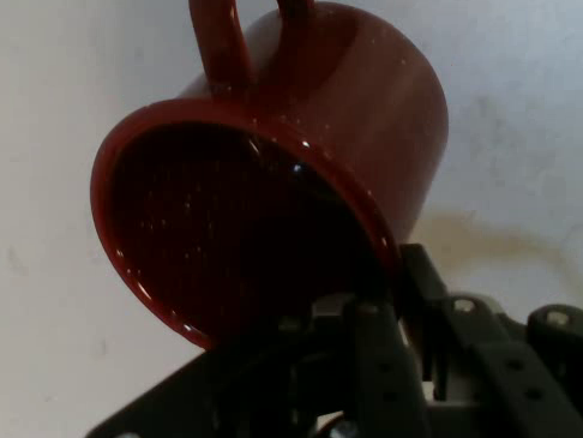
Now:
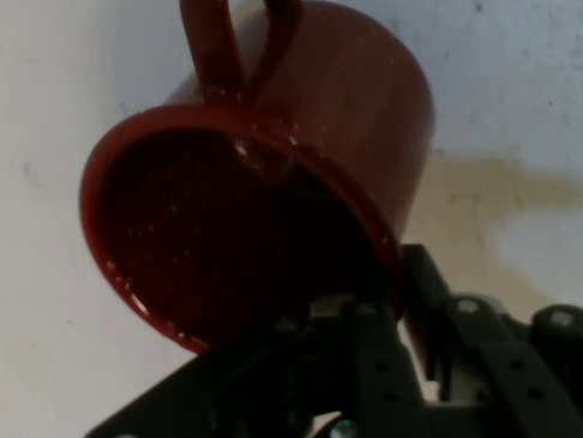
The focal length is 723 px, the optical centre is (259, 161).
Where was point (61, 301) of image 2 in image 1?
[39, 380]
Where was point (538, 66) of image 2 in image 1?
[463, 181]
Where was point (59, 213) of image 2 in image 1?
[41, 298]
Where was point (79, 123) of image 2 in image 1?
[63, 216]
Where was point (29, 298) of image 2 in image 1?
[9, 377]
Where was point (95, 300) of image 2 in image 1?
[71, 380]
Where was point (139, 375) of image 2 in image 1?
out of view
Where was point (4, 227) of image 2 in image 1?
out of view
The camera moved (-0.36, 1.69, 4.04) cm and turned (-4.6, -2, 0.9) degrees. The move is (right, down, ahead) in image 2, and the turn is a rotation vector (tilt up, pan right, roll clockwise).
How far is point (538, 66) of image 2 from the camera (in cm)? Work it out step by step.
Same point in image 1: (463, 181)
Lens distortion: small
Corrected for the turn = (463, 181) rotated by (4.6, 2, -0.9) degrees = (491, 119)
Parallax in y = 119 - 66 = 53 px
Pixels from centre = 119 - 161 = -42 px
Depth = (focal length · move down - pixels from centre · move ahead) / parallax = (723 · 1.69 - (-42) · 4.04) / 53 = (1221.87 - (-169.68)) / 53 = 1391.55 / 53 = 26.3 cm
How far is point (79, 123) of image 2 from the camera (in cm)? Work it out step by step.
Same point in image 1: (63, 216)
Lens distortion: small
Corrected for the turn = (63, 216) rotated by (4.6, 2, -0.9) degrees = (91, 160)
Parallax in y = 160 - 123 = 37 px
Pixels from centre = 160 - 161 = -1 px
Depth = (focal length · move down - pixels from centre · move ahead) / parallax = (723 · 1.69 - (-1) · 4.04) / 37 = (1221.87 - (-4.04)) / 37 = 1225.91 / 37 = 33.1 cm
